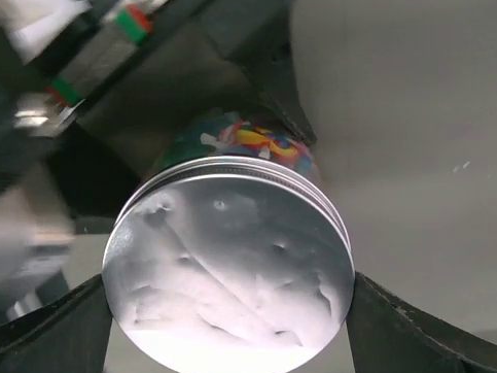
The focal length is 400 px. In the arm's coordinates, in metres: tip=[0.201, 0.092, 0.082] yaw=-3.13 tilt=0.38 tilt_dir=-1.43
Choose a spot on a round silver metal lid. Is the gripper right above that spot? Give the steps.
Round silver metal lid: at (227, 264)
Spot straight below the gripper: (230, 280)
Error right in the image: about 0.001 m
Error up in the image: about 0.023 m
Image right, in the arm's axes = (cos(yaw), sin(yaw)) = (cos(-3.13), sin(-3.13)) = (-1.000, -0.012)
Image up, in the arm's axes = (-sin(yaw), cos(yaw)) = (0.012, -1.000)
Move = error right * image right + error up * image up = 0.001 * (-1.000, -0.012) + 0.023 * (0.012, -1.000) = (-0.001, -0.023) m
Target = tip + move = (0.201, 0.092) + (-0.001, -0.023) = (0.200, 0.069) m
Length of the move = sqrt((-0.001)^2 + (-0.023)^2) = 0.023 m
Lined up (within 0.02 m)? 0.023 >= 0.02, so no
